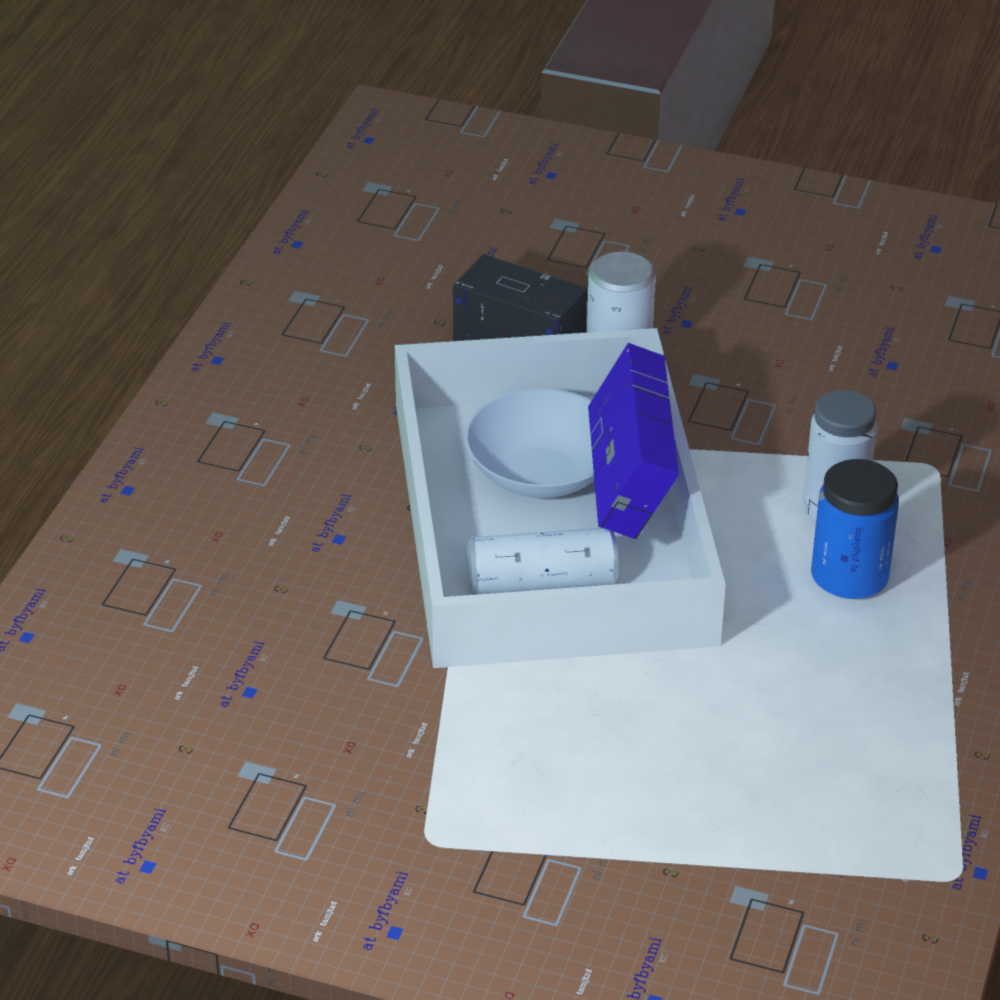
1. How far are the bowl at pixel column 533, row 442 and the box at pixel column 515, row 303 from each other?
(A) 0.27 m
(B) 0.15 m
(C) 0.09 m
(B)
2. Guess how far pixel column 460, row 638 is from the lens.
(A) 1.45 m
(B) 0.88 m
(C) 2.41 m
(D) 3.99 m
(C)
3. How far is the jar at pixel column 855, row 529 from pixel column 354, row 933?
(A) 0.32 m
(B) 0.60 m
(B)
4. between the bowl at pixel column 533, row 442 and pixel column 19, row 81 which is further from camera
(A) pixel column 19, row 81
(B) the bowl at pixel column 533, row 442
(A)
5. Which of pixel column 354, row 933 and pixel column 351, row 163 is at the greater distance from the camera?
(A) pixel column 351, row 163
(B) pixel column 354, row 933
(A)
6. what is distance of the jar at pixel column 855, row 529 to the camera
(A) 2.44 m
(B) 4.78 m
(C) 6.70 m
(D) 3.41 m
(A)
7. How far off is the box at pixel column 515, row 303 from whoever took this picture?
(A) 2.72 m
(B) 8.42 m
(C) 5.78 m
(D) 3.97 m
(A)
